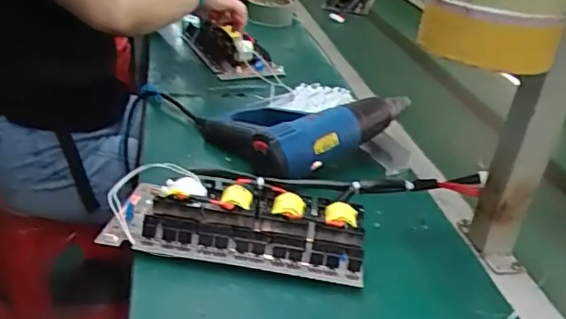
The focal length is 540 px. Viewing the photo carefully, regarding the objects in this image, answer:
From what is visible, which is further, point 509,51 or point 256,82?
point 256,82

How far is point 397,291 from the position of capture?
580 millimetres

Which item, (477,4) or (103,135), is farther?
(103,135)

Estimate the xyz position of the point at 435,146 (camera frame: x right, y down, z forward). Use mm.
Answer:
(354, -31, 1259)

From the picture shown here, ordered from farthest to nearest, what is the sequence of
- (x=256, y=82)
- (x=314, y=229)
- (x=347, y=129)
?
(x=256, y=82), (x=347, y=129), (x=314, y=229)

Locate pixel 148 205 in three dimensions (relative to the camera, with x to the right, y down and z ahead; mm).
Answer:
(-161, 55, 651)

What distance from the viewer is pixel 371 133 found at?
2.525 feet

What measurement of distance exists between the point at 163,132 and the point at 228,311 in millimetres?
376

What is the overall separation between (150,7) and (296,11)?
55.9 centimetres

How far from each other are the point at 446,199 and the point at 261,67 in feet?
1.449

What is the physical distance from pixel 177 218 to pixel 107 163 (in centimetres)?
47.9

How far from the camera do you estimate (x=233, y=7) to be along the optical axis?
94.5 centimetres

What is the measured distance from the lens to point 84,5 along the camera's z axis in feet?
2.582

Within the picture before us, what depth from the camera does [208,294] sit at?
0.544 m

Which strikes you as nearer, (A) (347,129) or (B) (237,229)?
(B) (237,229)

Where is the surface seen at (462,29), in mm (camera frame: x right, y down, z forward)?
(155, -112, 467)

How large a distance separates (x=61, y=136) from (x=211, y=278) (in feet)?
1.775

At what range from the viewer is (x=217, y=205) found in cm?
58.4

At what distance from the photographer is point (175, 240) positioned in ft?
1.870

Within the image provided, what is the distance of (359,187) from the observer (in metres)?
0.614

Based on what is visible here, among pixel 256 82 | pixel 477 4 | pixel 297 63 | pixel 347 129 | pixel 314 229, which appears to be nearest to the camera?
pixel 477 4

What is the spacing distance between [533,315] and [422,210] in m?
0.180

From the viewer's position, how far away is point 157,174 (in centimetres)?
65.3
